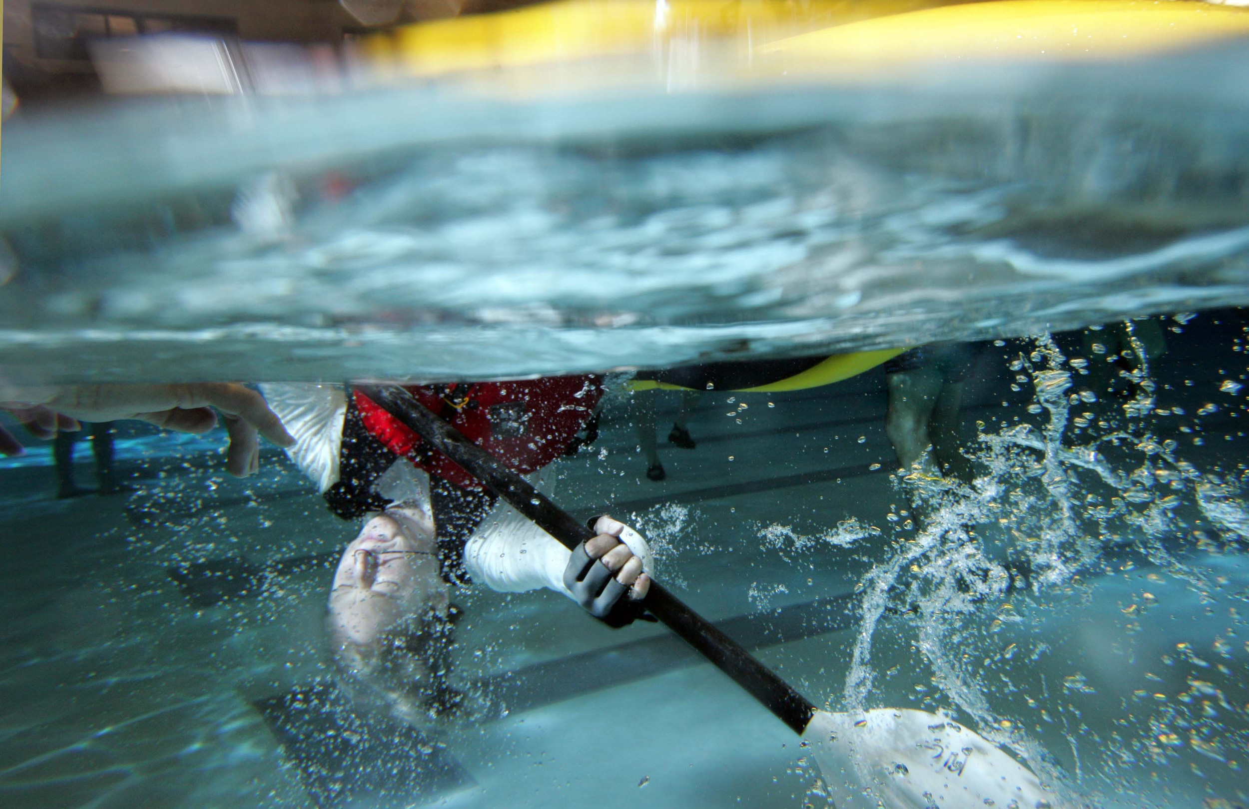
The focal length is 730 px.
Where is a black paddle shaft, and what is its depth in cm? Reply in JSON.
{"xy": [577, 535], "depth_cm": 97.3}
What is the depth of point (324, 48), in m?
0.441
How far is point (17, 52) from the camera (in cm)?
42.6
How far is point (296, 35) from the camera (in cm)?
43.7
